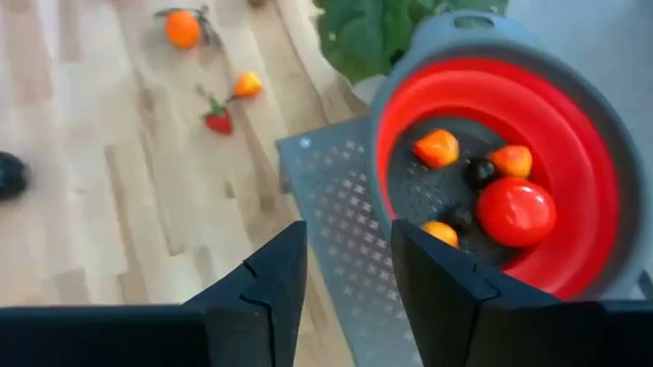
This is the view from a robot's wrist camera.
Suppose a robot drags the red bowl @ [482, 90] a little to the right. Relative to the image, is that away from the centre or toward the centre?

away from the centre

Would cropping away the left half of this picture keep the red round fruit @ [515, 207] in view?

yes

